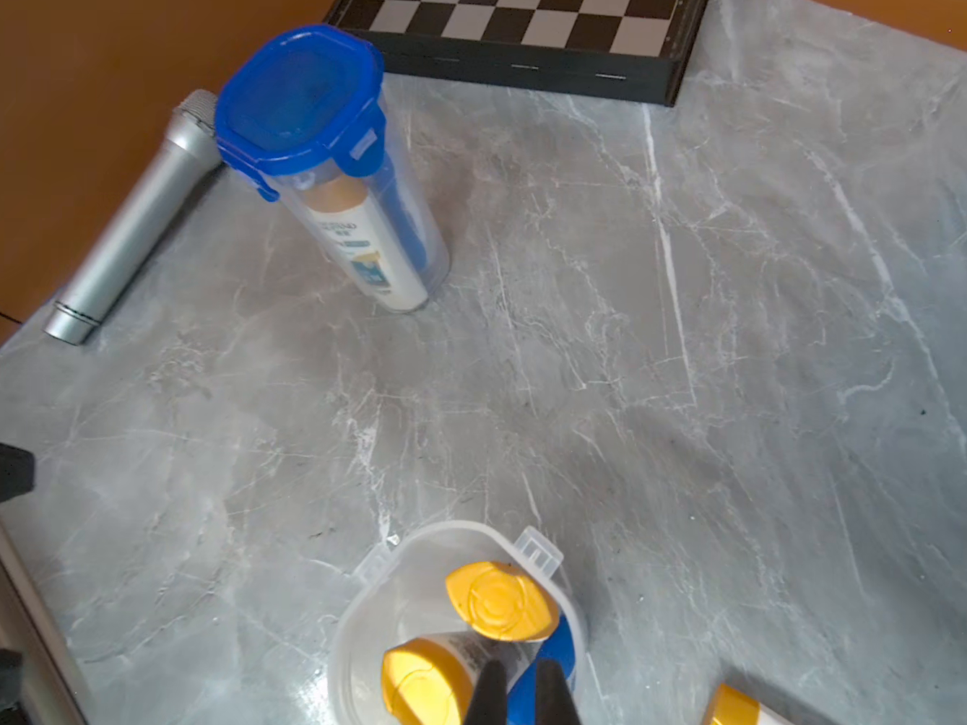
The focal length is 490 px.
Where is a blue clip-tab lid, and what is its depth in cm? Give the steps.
Pixel: (297, 115)
Opposite edges: (217, 131), (380, 90)
Size in the image = sqrt((380 - 217)^2 + (131 - 90)^2) = 168 px
True size: about 8.4 cm
Depth = focal length * true size / size in the image = 490 * 8.4 / 168 = 24.5 cm
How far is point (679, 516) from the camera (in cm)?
28.2
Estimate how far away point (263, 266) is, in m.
0.40
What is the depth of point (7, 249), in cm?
45.6
